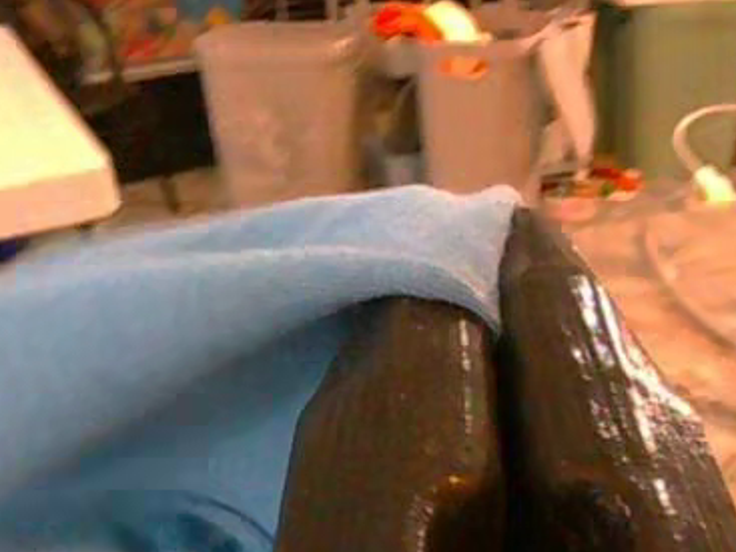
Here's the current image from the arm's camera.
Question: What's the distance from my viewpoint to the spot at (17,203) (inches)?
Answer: 23.4 inches.

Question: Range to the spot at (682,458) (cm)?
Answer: 6.1 centimeters.

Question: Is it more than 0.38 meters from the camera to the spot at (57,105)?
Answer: Yes.

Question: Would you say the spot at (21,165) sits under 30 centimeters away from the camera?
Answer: No.

